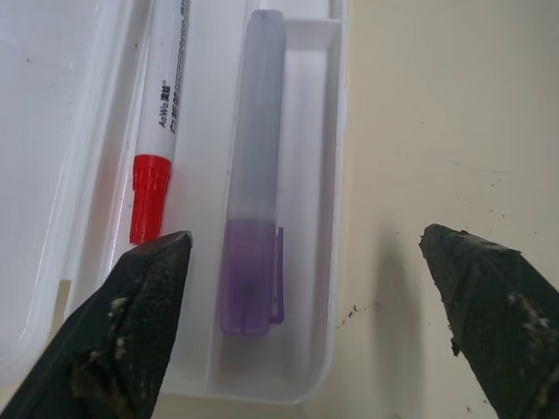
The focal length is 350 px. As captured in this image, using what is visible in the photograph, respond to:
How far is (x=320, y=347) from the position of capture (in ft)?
0.394

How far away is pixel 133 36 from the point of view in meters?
0.135

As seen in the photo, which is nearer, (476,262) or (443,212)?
(476,262)

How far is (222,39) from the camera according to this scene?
0.141 m

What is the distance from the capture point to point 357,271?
5.02 inches

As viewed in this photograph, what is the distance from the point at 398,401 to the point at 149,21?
171 millimetres

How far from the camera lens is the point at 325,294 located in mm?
123

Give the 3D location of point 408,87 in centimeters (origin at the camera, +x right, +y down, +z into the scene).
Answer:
(5.3, -5.1, 14.3)

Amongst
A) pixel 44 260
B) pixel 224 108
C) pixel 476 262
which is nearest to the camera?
pixel 476 262

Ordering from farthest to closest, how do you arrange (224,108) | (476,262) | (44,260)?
(224,108)
(44,260)
(476,262)

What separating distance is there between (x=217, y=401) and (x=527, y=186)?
0.139 metres

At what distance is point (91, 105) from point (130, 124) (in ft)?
0.047

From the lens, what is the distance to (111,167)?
125 millimetres

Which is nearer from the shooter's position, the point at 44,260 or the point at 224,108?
the point at 44,260

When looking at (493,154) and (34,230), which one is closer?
(34,230)

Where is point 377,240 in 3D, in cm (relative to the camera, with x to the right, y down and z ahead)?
(3.7, 1.1, 13.0)

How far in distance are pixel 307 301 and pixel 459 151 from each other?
8.4cm

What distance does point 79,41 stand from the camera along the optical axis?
12.4cm

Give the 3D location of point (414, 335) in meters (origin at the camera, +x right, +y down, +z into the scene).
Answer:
(0.048, 0.044, 0.122)

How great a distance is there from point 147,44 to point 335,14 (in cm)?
7.8

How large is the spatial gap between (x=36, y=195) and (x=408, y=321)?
0.134 metres

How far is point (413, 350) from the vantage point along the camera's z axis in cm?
12.1

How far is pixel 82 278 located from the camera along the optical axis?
0.384 feet
